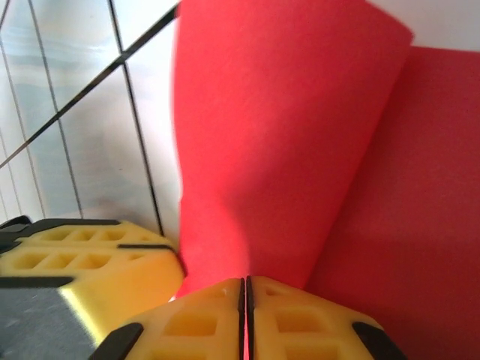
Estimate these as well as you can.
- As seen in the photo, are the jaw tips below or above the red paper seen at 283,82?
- below
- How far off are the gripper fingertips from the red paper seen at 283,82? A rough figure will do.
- 63 millimeters
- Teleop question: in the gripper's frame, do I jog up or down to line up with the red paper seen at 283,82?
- up
